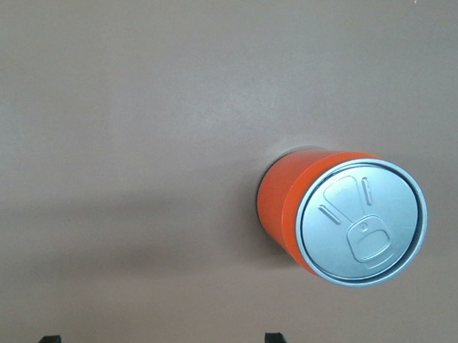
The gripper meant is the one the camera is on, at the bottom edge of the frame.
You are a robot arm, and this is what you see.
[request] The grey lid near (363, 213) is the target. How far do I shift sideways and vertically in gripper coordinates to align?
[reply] 9.1 inches to the right / 1.2 inches up
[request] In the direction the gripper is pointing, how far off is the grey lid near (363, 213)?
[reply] 10.3 inches
